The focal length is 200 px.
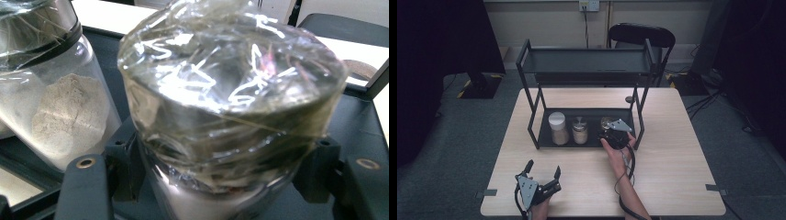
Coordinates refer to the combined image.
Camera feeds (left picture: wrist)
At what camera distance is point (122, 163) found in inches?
2.95

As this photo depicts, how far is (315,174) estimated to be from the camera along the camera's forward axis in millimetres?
77

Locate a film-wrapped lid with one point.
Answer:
(229, 92)

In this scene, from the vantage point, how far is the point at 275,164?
0.235 ft

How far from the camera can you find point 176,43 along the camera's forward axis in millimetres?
79

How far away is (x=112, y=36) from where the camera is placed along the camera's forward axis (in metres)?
0.398

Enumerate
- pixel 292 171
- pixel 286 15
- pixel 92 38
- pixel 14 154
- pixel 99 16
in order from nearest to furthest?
pixel 292 171 < pixel 14 154 < pixel 92 38 < pixel 99 16 < pixel 286 15

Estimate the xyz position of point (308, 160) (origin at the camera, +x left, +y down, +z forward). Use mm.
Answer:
(-45, 20, 78)

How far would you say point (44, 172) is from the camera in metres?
0.205

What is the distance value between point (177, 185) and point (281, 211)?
147 mm

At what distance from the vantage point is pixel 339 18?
3.485ft

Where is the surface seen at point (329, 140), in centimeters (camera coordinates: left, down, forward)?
(-5.2, 1.2, 7.7)

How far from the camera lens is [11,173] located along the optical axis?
8.22 inches

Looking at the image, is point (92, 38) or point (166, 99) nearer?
point (166, 99)

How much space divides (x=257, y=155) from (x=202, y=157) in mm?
18

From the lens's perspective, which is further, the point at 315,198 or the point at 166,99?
the point at 315,198

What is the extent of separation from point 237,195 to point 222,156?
1.9 centimetres
